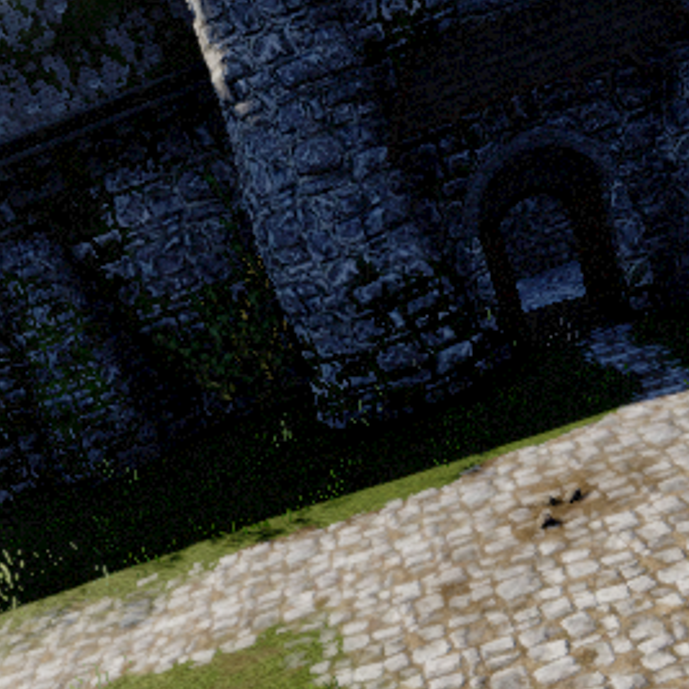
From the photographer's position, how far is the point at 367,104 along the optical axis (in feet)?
56.5

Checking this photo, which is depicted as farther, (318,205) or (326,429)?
(326,429)

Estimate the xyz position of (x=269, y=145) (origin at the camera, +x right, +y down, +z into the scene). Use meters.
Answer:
(-1.39, -3.56, 16.90)

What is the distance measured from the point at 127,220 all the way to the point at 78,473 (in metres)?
6.15

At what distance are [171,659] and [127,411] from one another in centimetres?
1072

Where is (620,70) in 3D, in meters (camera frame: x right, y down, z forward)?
(5.44, -5.12, 17.41)

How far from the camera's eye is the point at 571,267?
2551 centimetres

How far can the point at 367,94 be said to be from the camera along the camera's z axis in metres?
17.3

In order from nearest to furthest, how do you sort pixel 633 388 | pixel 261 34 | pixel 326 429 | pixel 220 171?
pixel 633 388 → pixel 261 34 → pixel 326 429 → pixel 220 171

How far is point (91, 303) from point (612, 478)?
14.4 m

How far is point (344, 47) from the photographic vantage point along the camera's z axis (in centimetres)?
1703

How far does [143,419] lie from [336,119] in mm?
8581

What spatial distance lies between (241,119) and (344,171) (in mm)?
2205

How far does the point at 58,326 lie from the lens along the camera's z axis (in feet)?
66.1

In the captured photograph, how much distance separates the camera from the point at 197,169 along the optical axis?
67.9 ft

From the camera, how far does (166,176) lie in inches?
815

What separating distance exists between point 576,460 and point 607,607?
3.85 m

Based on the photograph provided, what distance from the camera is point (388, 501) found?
12.8 m

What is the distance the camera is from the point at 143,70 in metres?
19.8

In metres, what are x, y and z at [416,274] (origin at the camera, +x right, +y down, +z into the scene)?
(1.49, -1.24, 17.31)

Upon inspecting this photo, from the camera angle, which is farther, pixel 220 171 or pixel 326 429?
pixel 220 171

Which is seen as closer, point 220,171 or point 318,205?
point 318,205

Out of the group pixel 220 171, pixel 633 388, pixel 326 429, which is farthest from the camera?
pixel 220 171
